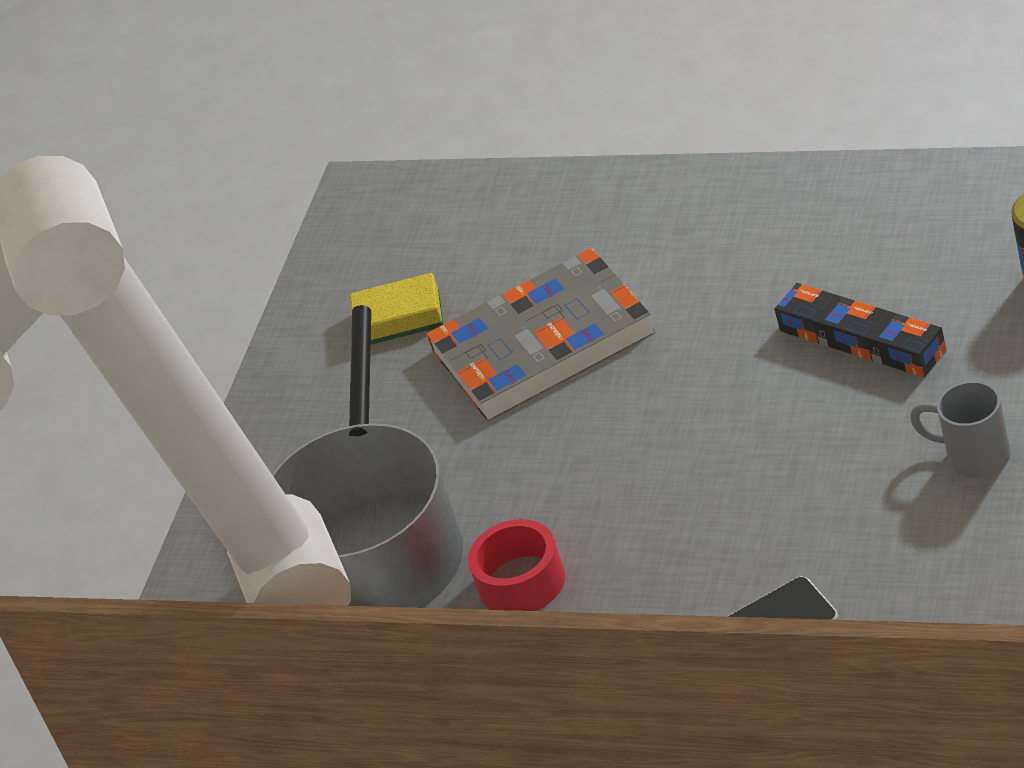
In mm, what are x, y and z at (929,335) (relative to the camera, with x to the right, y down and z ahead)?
(458, -53, 3547)

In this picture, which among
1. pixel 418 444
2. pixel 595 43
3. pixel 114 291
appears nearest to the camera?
pixel 114 291

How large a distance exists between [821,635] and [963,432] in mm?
460

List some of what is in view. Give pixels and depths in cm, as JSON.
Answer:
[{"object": "pot", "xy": [378, 498], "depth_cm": 362.0}]

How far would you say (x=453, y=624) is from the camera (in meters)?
3.129

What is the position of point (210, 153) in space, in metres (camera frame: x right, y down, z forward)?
(-0.517, -0.395, 5.548)

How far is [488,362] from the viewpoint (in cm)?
370.3

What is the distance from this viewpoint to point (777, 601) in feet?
11.010

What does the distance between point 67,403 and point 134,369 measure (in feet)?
7.069

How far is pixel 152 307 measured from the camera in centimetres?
302.9

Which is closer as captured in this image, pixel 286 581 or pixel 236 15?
pixel 286 581

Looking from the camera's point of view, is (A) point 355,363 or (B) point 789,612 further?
(A) point 355,363

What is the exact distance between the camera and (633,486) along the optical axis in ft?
11.622

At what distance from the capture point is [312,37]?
5.723 meters

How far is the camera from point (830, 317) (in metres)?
3.607

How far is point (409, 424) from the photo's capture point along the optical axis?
3705 mm

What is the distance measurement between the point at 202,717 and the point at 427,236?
82.5cm

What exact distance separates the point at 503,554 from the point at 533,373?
10.39 inches
